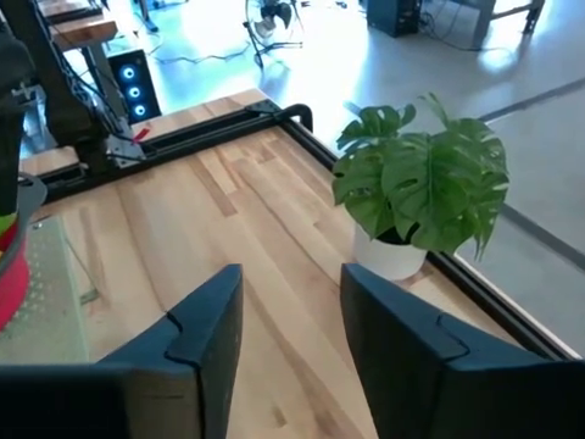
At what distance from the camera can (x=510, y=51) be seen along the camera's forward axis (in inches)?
122.63

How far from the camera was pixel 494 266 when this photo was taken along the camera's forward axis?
5.403 feet

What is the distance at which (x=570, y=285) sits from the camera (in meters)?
1.568

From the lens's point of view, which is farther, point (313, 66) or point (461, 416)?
point (313, 66)

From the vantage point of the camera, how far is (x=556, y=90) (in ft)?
8.731

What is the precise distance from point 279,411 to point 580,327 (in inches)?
56.91

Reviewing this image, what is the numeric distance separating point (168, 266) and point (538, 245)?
166.5 cm

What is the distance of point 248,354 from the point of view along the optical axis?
46.2 centimetres

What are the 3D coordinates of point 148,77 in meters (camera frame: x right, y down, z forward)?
(-0.849, -0.832, 2.256)

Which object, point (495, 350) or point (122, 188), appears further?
point (122, 188)

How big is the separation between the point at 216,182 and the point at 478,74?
9.095ft

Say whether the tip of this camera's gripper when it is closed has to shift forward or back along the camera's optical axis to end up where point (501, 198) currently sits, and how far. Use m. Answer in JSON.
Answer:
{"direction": "forward", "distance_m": 0.285}

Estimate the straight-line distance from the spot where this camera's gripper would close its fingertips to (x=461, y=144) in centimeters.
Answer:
31.0

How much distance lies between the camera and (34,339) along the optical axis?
0.326m

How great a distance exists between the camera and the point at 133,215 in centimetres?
64.4

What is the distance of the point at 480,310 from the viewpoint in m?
0.497

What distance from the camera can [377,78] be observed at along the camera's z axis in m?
2.927

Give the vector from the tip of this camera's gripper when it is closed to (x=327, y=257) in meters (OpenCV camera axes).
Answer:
(0.045, 0.036, 0.456)

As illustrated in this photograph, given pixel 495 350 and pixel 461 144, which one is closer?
pixel 495 350

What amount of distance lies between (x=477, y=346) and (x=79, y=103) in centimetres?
66.0

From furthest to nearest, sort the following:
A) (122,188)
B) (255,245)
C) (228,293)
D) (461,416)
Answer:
(122,188)
(255,245)
(228,293)
(461,416)

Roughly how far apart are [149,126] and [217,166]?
218mm

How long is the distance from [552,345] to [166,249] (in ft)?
1.637

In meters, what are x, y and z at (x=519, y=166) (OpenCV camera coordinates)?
(1.159, -0.272, 2.115)

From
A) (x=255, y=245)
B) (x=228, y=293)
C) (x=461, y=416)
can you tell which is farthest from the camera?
(x=255, y=245)

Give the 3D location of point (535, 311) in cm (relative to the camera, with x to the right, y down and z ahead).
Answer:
(87.2, 33.2, 149.2)

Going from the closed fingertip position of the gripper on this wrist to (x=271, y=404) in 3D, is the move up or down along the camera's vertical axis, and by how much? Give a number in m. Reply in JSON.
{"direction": "down", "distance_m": 0.178}
